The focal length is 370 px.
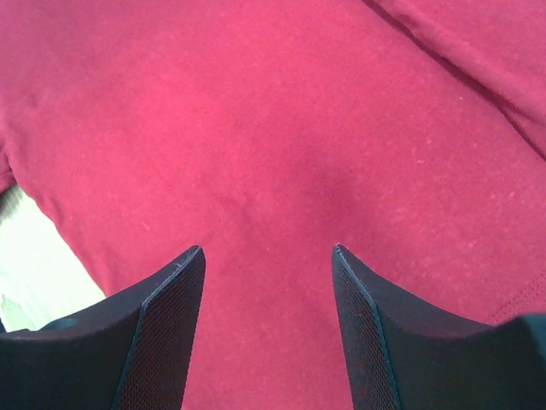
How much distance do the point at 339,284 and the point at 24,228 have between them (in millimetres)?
334

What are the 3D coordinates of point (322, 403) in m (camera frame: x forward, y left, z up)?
(0.257, -0.035, -0.140)

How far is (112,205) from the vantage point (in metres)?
0.317

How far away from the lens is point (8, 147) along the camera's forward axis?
1.143 ft

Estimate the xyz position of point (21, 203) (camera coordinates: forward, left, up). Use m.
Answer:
(0.351, 0.238, 0.002)

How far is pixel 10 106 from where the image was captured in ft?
1.167

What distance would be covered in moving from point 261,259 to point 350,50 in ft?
0.542

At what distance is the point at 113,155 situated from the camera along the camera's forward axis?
320 millimetres

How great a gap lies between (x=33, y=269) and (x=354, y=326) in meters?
0.341

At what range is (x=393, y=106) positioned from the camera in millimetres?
254

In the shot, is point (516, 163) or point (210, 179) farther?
point (210, 179)

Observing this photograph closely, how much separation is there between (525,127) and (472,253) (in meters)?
0.086

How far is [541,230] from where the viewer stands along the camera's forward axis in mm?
223

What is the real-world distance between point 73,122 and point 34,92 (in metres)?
0.057

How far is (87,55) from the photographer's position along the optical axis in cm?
33.4

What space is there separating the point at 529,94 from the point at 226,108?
0.209m

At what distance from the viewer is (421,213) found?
0.245 metres

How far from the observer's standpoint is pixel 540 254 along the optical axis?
22.3cm

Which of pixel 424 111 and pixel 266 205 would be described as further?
pixel 266 205

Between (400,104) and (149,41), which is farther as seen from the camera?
(149,41)

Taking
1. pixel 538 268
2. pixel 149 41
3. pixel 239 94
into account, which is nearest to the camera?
pixel 538 268

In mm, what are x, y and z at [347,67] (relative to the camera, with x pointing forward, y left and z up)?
(265, -54, 99)

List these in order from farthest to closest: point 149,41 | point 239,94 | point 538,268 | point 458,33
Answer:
1. point 149,41
2. point 239,94
3. point 458,33
4. point 538,268
